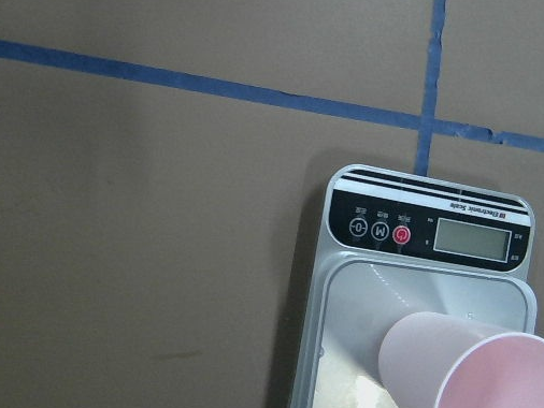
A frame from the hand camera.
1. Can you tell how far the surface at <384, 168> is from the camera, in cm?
33.4 cm
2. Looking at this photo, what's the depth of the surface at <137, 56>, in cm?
30.1 cm
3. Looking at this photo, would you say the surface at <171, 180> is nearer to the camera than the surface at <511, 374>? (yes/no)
no
